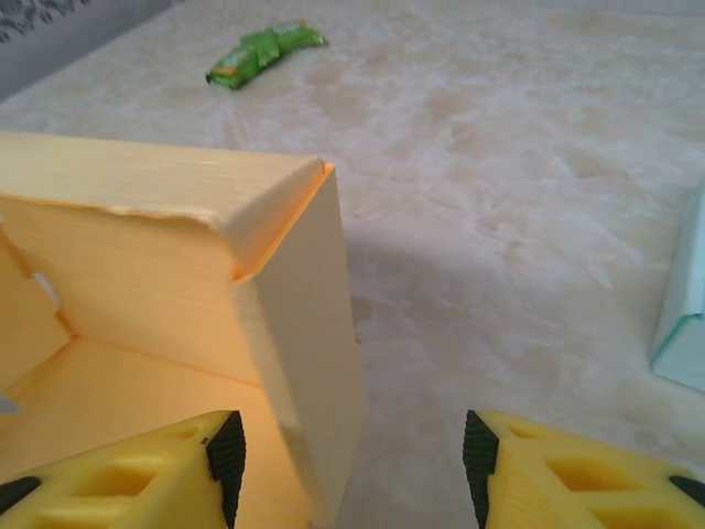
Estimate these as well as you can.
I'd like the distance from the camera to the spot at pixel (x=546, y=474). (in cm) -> 6.5 cm
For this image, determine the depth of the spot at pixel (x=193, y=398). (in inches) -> 7.0 in
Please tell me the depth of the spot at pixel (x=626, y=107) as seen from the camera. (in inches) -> 12.8 in
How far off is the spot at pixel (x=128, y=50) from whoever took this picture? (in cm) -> 54.3 cm
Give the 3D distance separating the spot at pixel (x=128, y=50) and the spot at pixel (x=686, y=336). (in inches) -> 25.1 in
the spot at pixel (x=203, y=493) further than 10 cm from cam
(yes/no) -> no
